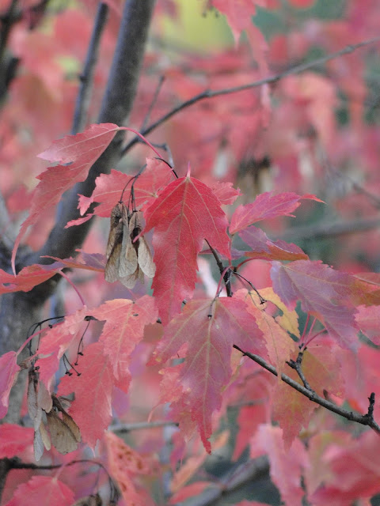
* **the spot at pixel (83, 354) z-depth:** 29.6cm.
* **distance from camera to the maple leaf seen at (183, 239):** 27.7cm.
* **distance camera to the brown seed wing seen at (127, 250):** 27.0cm.
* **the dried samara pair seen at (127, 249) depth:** 27.0cm.
